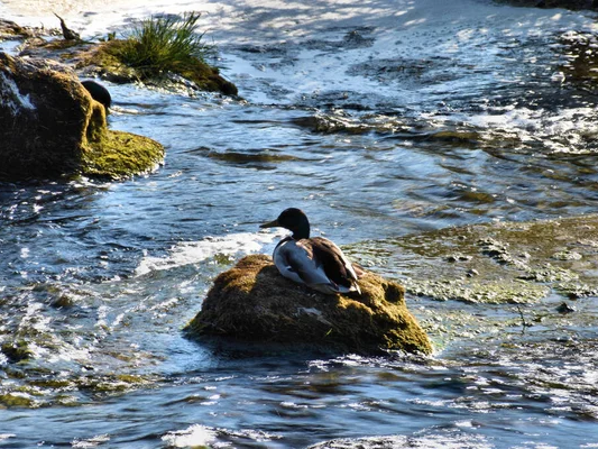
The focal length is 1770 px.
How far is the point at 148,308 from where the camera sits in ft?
42.4

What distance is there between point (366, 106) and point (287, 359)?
15.8 metres

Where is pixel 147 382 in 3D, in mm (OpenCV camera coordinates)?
(-894, 930, 10476)

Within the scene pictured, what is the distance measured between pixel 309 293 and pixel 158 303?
2.02 metres

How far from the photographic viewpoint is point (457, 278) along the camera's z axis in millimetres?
14319

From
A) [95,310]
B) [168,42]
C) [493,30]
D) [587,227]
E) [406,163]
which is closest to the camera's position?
[95,310]

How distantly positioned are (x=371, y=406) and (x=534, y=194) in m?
9.64

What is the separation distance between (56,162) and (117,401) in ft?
31.3

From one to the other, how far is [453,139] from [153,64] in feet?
22.5

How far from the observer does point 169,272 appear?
47.6 feet

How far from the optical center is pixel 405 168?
20726mm

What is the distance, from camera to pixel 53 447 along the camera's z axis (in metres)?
8.13

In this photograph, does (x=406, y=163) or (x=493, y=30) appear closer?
(x=406, y=163)

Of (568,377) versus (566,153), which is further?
(566,153)

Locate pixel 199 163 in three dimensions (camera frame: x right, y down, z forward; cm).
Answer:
(-118, -72, 2092)

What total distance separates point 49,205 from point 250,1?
21.4 metres

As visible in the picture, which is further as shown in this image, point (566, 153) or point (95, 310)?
point (566, 153)

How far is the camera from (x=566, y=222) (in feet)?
56.2

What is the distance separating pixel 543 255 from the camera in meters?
15.3

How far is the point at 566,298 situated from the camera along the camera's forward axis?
1359 cm

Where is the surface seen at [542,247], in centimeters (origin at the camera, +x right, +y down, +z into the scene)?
(216, 20, 1572)

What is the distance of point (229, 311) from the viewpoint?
11511 millimetres

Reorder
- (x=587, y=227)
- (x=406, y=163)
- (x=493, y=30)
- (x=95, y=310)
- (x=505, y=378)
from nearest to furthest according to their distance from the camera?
1. (x=505, y=378)
2. (x=95, y=310)
3. (x=587, y=227)
4. (x=406, y=163)
5. (x=493, y=30)
